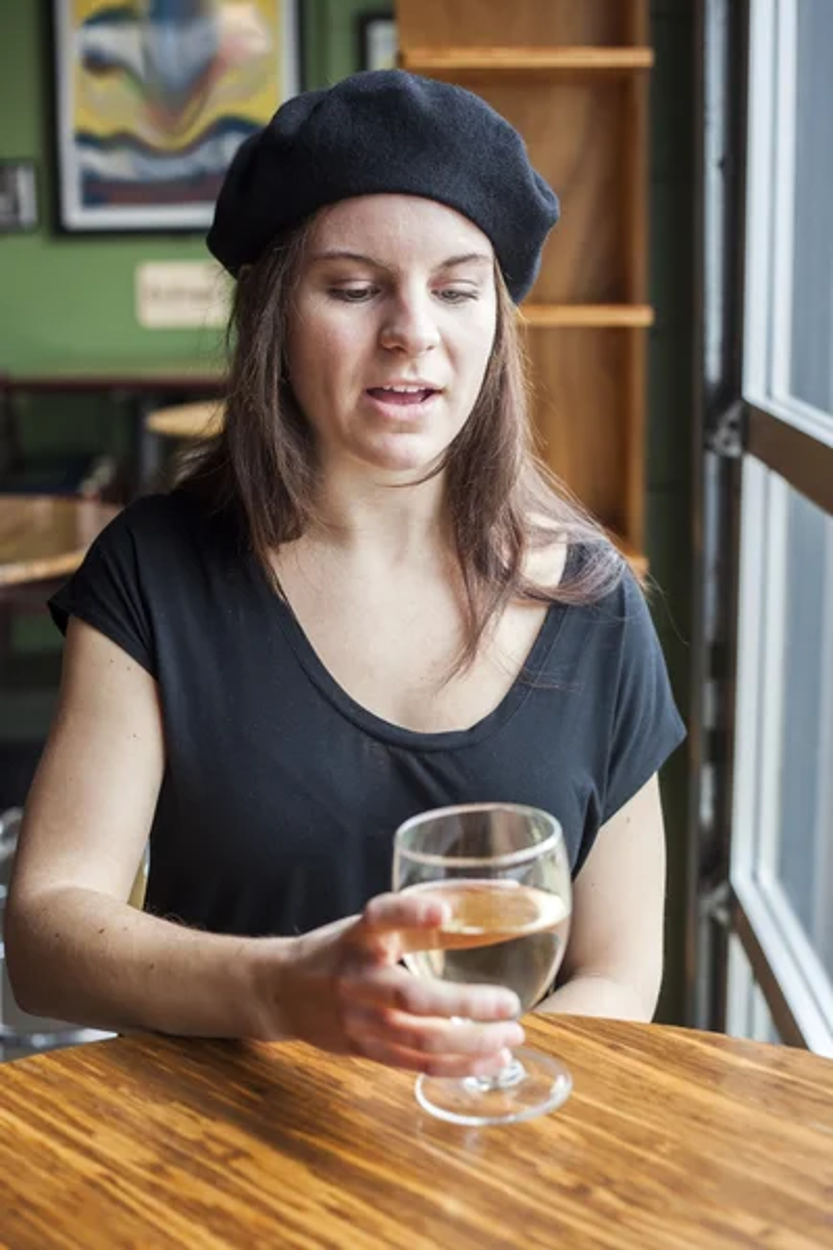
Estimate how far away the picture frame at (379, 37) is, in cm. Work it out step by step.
Opposite edges: (376, 11), (376, 70)
True span ≈ 23.7 cm
Span in the image = 70 − 11 = 59 px
Focal length ≈ 1800 px
Depth = focal length × true span / span in the image = 1800 × 23.7 / 59 = 723.1 cm
